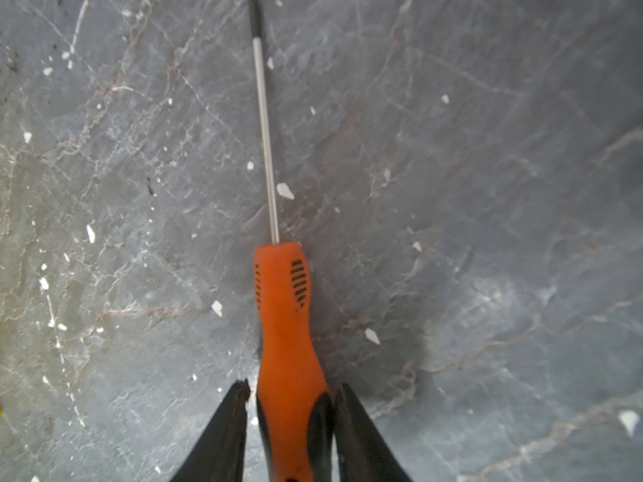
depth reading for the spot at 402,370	10 cm
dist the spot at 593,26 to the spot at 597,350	8 cm
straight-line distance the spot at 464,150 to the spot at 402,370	7 cm
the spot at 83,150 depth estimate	10 cm
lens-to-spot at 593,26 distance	8 cm
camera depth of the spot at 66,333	11 cm
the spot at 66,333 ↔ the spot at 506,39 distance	19 cm
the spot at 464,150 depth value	8 cm
